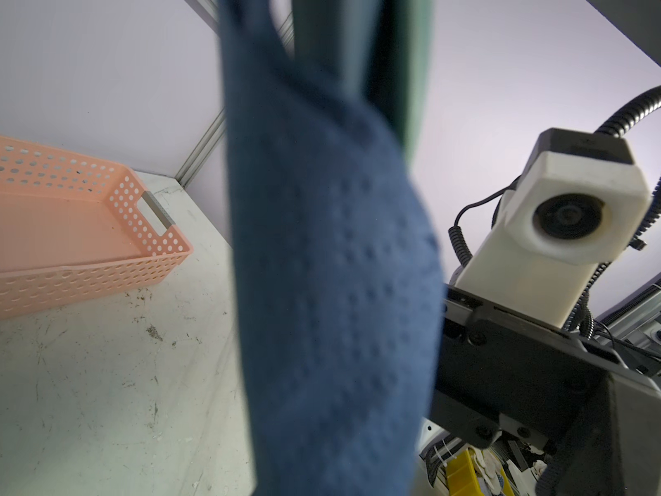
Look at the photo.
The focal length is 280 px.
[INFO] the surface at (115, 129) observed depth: 585 millimeters.
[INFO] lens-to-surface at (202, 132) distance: 786 millimeters.
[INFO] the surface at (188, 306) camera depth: 500 millimeters.
